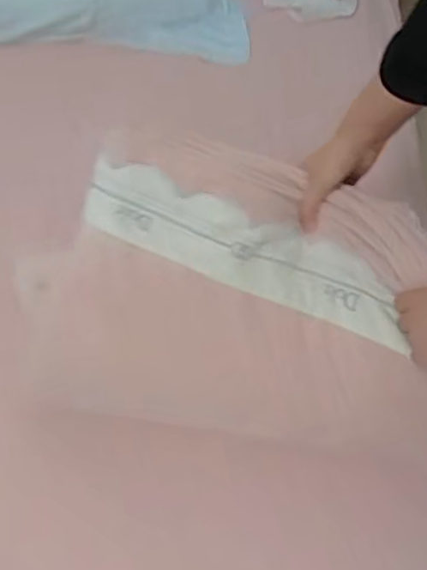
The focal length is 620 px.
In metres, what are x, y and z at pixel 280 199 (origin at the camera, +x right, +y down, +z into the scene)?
(0.068, -0.088, 0.623)

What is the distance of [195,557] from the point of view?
866 millimetres

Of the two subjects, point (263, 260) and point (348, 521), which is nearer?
point (263, 260)

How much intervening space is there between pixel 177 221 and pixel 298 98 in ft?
1.790

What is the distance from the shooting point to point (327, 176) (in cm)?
61.4

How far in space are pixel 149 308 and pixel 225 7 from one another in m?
0.625

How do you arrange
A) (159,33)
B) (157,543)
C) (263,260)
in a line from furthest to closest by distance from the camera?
(159,33) → (157,543) → (263,260)

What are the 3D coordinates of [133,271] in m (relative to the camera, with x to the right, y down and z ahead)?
(-0.081, -0.016, 0.634)

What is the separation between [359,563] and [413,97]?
0.631 meters

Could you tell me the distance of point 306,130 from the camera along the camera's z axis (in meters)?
1.078

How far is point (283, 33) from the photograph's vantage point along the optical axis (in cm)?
100.4

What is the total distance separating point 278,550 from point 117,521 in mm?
213

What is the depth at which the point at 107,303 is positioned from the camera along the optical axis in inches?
25.18

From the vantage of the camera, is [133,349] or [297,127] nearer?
[133,349]

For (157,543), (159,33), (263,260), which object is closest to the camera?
(263,260)

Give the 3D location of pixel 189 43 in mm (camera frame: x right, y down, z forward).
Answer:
(-40, -410, 1004)

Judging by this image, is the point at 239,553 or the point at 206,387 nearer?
the point at 206,387

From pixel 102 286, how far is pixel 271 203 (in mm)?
190

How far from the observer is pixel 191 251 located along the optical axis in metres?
0.620

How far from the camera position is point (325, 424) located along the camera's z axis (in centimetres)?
67.0

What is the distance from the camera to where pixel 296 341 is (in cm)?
66.6

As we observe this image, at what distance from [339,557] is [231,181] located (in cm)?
55.0

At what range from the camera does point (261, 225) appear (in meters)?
0.611
